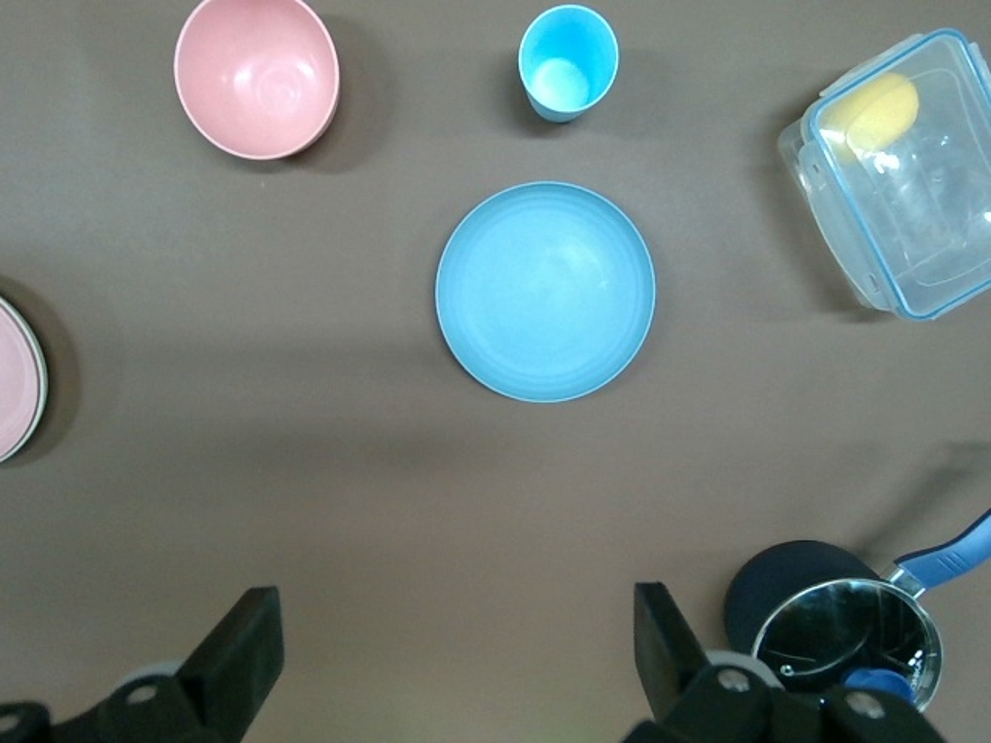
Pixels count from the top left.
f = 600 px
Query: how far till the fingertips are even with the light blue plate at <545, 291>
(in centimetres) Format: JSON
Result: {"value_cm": 40.8}
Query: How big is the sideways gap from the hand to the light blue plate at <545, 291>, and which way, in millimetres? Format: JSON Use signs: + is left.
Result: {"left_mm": -58}
